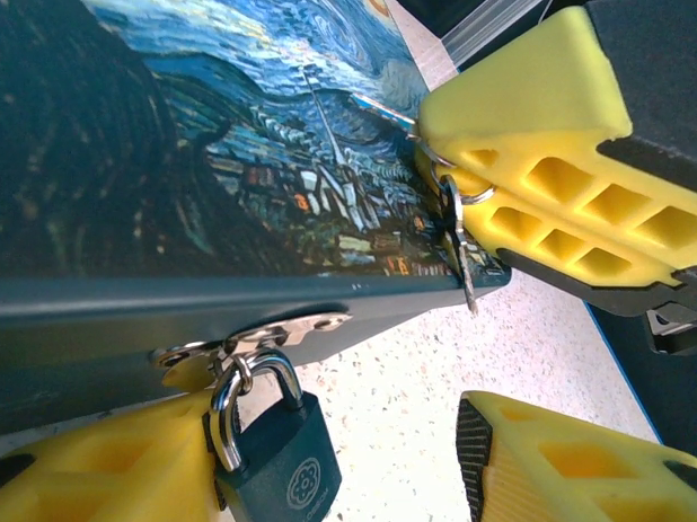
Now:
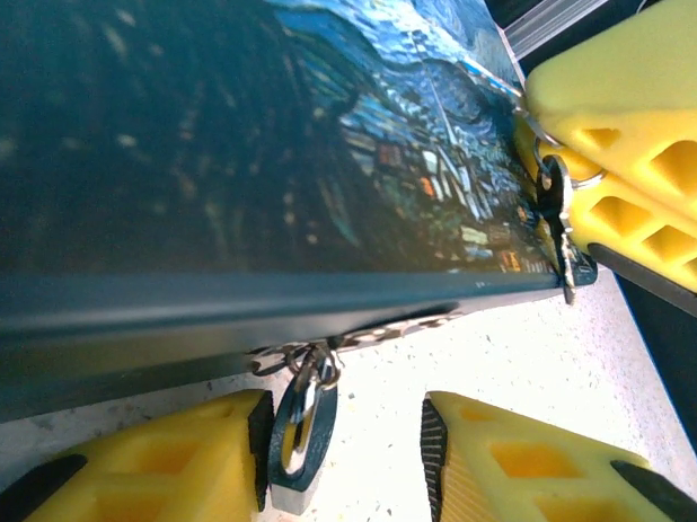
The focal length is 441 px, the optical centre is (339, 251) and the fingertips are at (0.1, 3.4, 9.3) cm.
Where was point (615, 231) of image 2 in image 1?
[515, 237]
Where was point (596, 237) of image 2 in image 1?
[502, 242]
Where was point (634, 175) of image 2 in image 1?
[518, 188]
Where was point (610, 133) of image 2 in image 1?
[490, 153]
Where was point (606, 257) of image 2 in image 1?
[512, 260]
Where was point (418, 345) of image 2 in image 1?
[363, 351]
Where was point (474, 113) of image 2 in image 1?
[370, 135]
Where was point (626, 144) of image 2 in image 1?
[505, 162]
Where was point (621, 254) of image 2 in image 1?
[526, 256]
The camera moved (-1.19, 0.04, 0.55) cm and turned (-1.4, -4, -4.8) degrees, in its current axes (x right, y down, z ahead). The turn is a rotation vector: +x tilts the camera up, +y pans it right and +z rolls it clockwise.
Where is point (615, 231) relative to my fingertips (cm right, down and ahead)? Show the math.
Same point in image 1: (515, 237)
Lens distortion: small
With the camera's turn undone = (515, 237) rotated by (1.4, 4, 4.8) degrees = (553, 242)
Shift in x = 553 - 615 = -62 px
Pixels from centre = 553 - 339 = 214 px
Depth = (focal length * move right - pixels from centre * move ahead) / shift = (441 * (-1.19) - 214 * 0.55) / (-62) = (-524.79 - 117.7) / (-62) = -642.49 / (-62) = 10.4 cm
Right of the camera = (x - centre x) * depth / focal length = (615 - 339) * 10.4 / 441 = 6.5 cm
Down from the camera = (y - centre y) * depth / focal length = (231 - 251) * 10.4 / 441 = -0.5 cm
Offset = (right, down, depth) - fingertips = (6.5, -0.5, 10.4) - (0.1, 3.4, 9.3) = (6.4, -3.9, 1.1) cm
Would the fingertips close on that exact spot? no
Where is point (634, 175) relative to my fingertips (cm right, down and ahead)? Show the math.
Same point in image 1: (518, 188)
Lens distortion: small
With the camera's turn undone = (518, 188) rotated by (1.4, 4, 4.8) degrees = (561, 192)
Shift in x = 561 - 634 = -73 px
Pixels from centre = 561 - 339 = 222 px
Depth = (focal length * move right - pixels from centre * move ahead) / shift = (441 * (-1.19) - 222 * 0.55) / (-73) = (-524.79 - 122.1) / (-73) = -646.89 / (-73) = 8.9 cm
Right of the camera = (x - centre x) * depth / focal length = (634 - 339) * 8.9 / 441 = 6.0 cm
Down from the camera = (y - centre y) * depth / focal length = (175 - 251) * 8.9 / 441 = -1.5 cm
Offset = (right, down, depth) - fingertips = (6.0, -1.5, 8.9) - (0.1, 3.4, 9.3) = (5.9, -4.9, -0.4) cm
Would the fingertips close on that exact spot? no
